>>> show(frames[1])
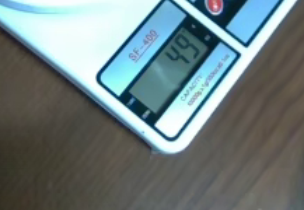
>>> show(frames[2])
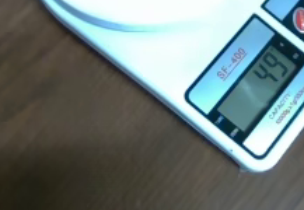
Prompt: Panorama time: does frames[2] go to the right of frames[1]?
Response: no

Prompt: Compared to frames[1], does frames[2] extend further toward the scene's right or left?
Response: left

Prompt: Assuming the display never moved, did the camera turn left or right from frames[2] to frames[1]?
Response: right

